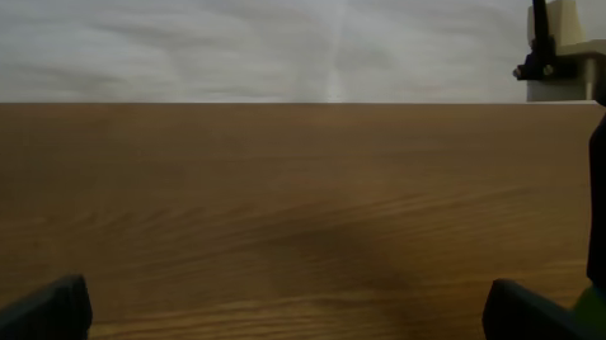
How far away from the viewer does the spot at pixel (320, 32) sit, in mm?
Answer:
613 mm.
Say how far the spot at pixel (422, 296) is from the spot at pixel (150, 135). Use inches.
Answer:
14.6 in.
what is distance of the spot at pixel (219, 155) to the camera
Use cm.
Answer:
49.8 cm.
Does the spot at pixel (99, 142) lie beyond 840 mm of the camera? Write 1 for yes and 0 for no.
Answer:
0
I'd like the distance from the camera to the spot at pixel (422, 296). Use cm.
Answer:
34.8 cm.
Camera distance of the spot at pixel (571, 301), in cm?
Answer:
36.6 cm.
